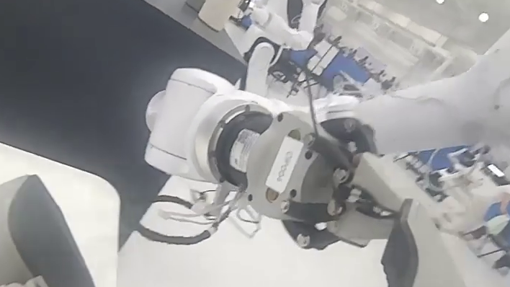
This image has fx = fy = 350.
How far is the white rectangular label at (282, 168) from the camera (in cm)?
22.9
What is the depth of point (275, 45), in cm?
226.5
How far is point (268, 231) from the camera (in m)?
2.274
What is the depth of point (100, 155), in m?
0.903
